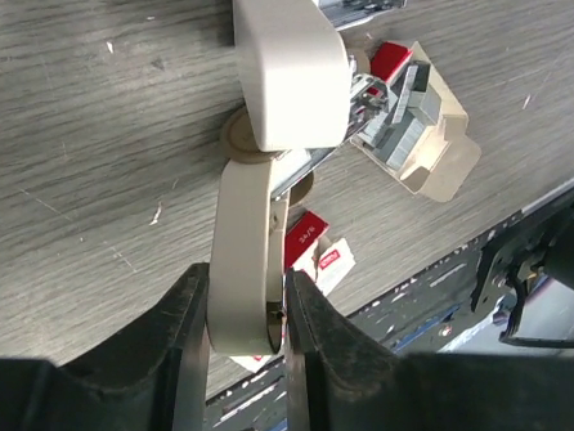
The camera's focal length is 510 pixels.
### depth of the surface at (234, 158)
15.1 centimeters

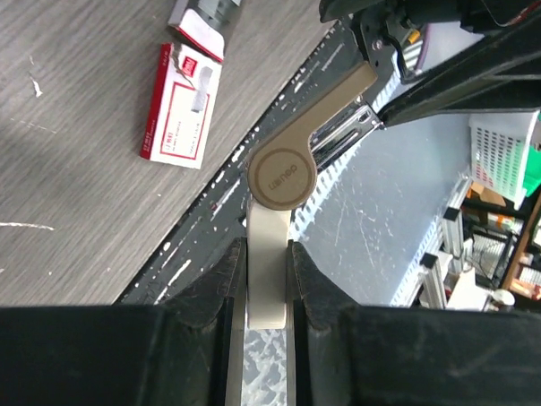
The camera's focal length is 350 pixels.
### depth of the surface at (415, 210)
58.1 centimeters

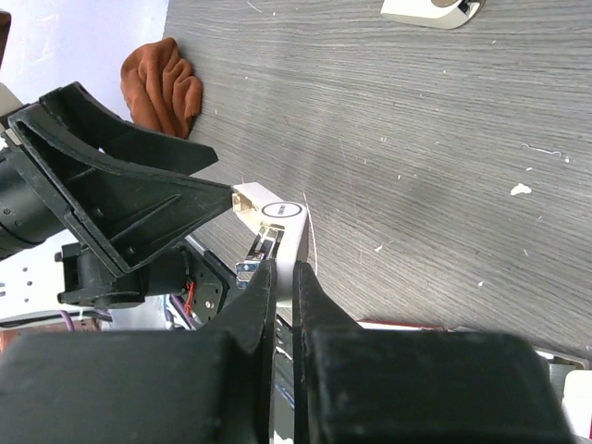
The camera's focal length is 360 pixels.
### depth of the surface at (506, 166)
22.1 centimeters

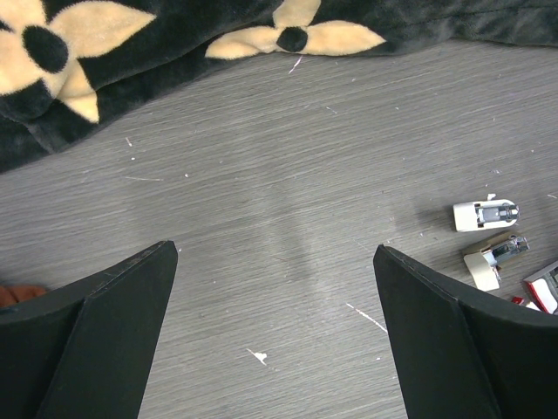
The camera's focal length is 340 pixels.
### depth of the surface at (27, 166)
33.3 centimeters

